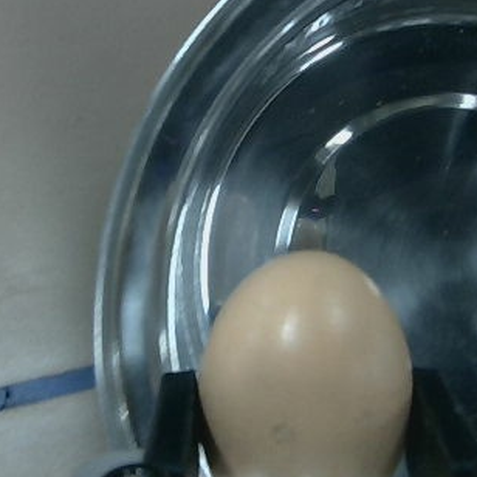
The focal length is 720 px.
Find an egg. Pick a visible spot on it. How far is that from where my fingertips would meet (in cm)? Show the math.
Where the fingertips would meet: pixel (299, 415), depth ≈ 16.0 cm
Egg: pixel (307, 364), depth ≈ 14.0 cm
Ahead = object depth − fingertip depth = 14.0 − 16.0 = -2.0 cm
Right of the fingertips ≈ 0.0 cm
Down from the fingertips ≈ -1.7 cm
Straight-line distance = √(ahead² + right² + down²) = √((-2.0)² + 0.0² + (-1.7)²) = 2.6 cm
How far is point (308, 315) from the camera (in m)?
0.145
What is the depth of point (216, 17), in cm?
18.8
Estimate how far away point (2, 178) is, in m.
0.305
